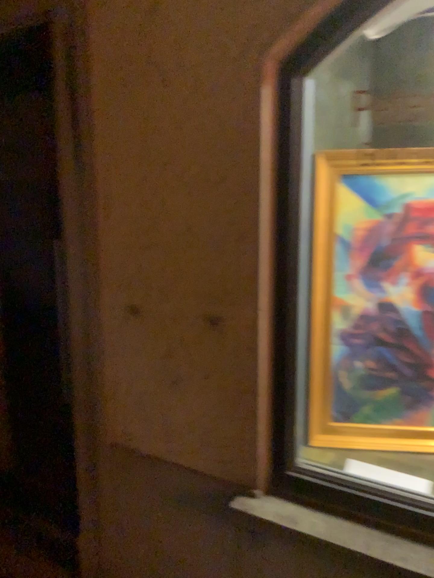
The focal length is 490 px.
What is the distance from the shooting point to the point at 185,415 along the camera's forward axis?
1.43 metres

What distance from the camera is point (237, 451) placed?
1.35 meters

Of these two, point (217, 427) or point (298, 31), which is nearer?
point (298, 31)

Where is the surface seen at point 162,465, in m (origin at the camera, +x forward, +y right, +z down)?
(1.50, -0.16, 0.56)

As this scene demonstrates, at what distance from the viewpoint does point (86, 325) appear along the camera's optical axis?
1.58 m

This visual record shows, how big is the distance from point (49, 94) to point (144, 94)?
63 cm

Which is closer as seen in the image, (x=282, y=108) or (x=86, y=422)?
(x=282, y=108)

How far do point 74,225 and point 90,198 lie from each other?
0.13 meters

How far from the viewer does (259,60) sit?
45.3 inches

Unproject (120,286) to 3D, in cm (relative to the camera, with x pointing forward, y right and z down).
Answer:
(149, -29, 1)

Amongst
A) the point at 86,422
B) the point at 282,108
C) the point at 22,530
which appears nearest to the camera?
the point at 282,108

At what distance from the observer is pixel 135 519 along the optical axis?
159 cm

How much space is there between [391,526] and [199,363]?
63 centimetres

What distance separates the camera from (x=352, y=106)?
1.34 m

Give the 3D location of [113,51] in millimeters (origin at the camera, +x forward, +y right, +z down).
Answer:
(1368, -289, -648)

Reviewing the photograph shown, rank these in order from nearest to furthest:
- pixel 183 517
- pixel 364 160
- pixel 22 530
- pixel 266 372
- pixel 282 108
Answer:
pixel 282 108, pixel 266 372, pixel 364 160, pixel 183 517, pixel 22 530

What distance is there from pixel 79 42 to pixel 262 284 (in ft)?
2.91

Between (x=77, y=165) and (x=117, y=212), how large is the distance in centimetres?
21

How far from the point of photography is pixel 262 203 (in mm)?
1201

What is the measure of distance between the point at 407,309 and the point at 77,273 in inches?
41.1

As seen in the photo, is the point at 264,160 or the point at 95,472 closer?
the point at 264,160

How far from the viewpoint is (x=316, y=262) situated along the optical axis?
1.50m

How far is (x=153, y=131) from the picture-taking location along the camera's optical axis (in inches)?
52.6
